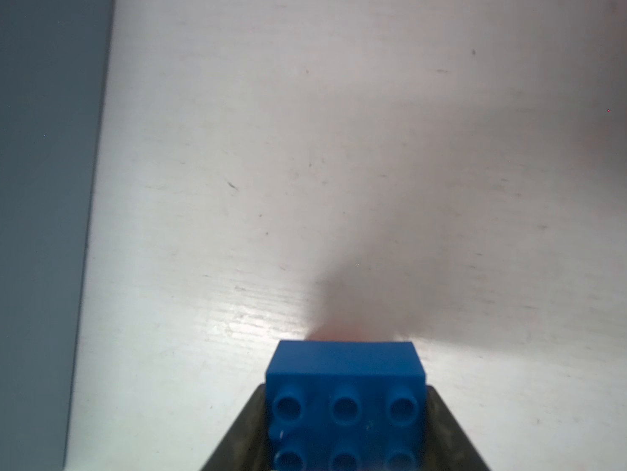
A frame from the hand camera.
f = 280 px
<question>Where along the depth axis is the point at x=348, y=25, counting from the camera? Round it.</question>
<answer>approx. 10 centimetres</answer>
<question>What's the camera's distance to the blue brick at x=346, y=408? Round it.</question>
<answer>approx. 8 centimetres</answer>
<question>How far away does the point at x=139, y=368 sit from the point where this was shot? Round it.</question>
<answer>approx. 14 centimetres</answer>
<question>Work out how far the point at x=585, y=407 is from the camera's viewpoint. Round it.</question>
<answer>approx. 11 centimetres</answer>
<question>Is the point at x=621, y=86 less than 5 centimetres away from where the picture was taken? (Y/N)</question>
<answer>N</answer>
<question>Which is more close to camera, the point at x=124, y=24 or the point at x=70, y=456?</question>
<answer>the point at x=124, y=24</answer>
